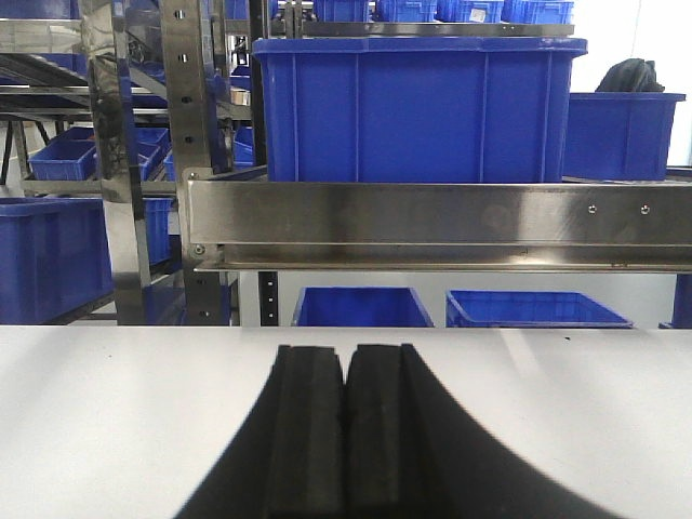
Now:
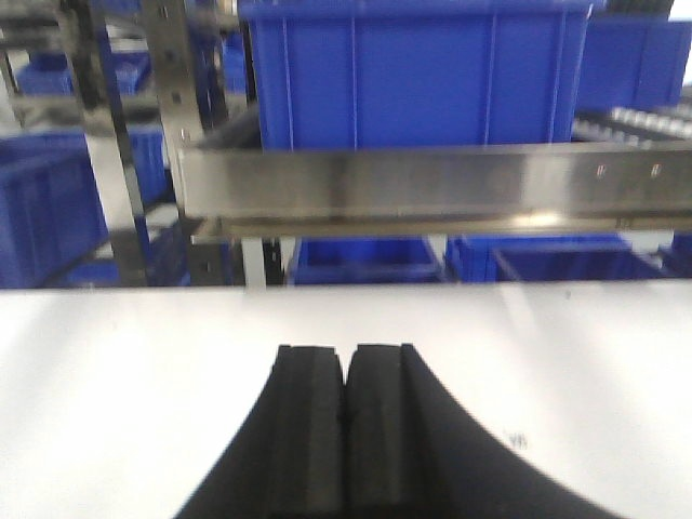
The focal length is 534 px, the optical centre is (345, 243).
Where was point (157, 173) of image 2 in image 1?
[161, 239]
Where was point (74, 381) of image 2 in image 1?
[62, 401]
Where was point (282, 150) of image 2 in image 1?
[287, 181]
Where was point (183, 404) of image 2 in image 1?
[173, 425]
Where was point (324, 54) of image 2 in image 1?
[330, 96]
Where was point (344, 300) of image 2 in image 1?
[342, 336]
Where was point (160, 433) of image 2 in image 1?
[147, 449]
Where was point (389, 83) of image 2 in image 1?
[389, 124]
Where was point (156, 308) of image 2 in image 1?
[152, 340]
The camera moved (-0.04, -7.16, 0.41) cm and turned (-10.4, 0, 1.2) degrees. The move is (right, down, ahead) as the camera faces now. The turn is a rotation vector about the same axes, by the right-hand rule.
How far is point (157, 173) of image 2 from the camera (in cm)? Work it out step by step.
In image 1: (161, 239)
Lens distortion: small
Corrected for the turn = (161, 239) rotated by (10.4, 0, -1.2) degrees = (157, 145)
Parallax in y = 145 - 173 = -28 px
Pixels from centre = 145 - 243 = -98 px
Depth = (focal length × move down - pixels from centre × move ahead) / parallax = (534 × (-7.16) - (-98) × 0.41) / (-28) = (-3823.44 - (-40.18)) / (-28) = -3783.26 / (-28) = 135.1 cm
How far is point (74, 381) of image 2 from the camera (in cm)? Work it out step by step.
In image 1: (62, 401)
Lens distortion: small
Corrected for the turn = (62, 401) rotated by (10.4, 0, -1.2) degrees = (75, 305)
Parallax in y = 305 - 381 = -76 px
Pixels from centre = 305 - 243 = 62 px
Depth = (focal length × move down - pixels from centre × move ahead) / parallax = (534 × (-7.16) - 62 × 0.41) / (-76) = (-3823.44 - 25.42) / (-76) = -3848.86 / (-76) = 50.6 cm
